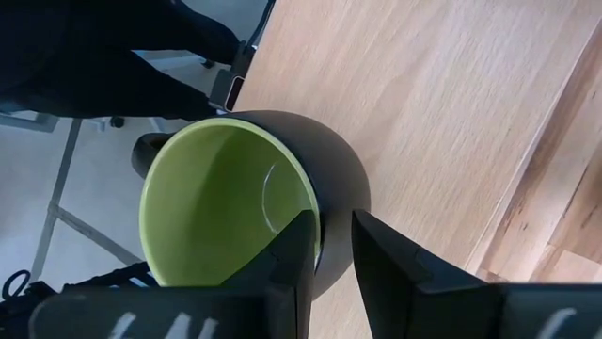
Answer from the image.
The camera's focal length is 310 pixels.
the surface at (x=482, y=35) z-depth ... 7.4in
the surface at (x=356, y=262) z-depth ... 3.9in
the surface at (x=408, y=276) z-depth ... 2.4in
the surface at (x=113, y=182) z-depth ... 58.4in
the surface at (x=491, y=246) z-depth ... 12.3in
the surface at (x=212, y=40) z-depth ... 36.1in
